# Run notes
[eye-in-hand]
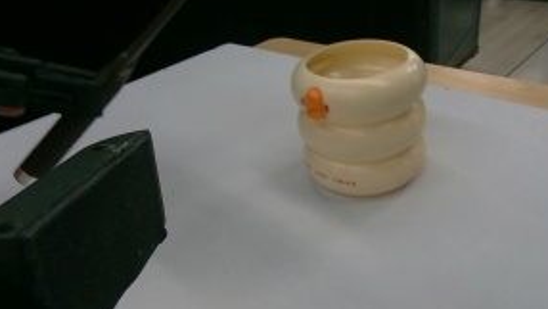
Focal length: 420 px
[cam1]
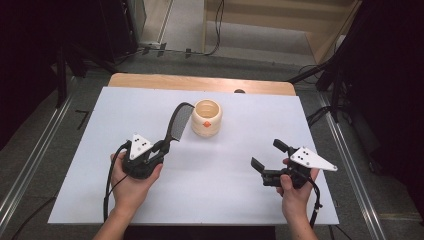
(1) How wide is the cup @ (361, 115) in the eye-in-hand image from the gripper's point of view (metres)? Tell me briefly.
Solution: roughly 0.095 m
